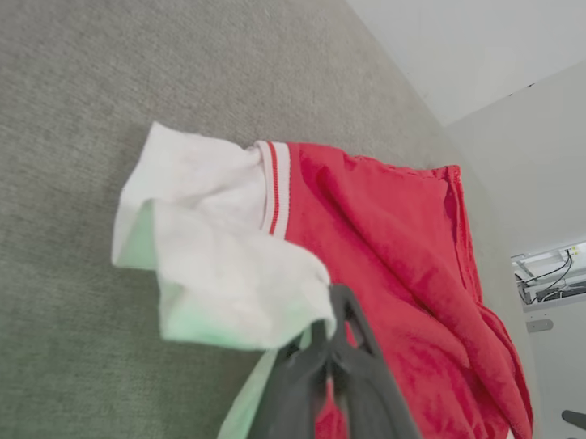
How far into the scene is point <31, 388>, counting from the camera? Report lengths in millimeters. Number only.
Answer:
117
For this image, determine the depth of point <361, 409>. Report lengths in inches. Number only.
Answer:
2.7
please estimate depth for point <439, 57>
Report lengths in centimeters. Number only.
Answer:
65.6
